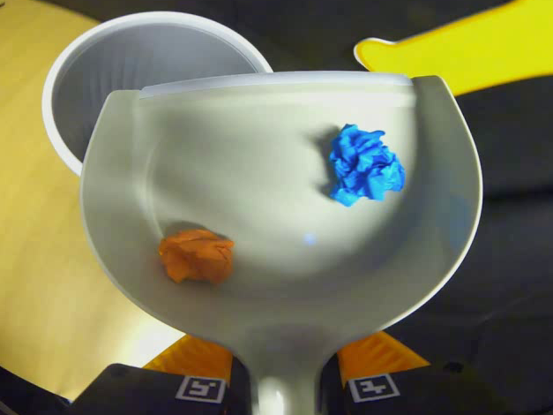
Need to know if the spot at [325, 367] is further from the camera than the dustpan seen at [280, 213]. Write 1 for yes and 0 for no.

0

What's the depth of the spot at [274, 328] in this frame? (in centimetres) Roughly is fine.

about 12 cm

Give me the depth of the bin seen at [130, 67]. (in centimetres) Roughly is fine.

about 26 cm

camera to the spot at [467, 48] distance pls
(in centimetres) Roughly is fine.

about 18 cm

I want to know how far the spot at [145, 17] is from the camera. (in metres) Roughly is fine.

about 0.20 m

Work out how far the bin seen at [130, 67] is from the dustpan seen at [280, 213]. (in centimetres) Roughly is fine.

about 27 cm

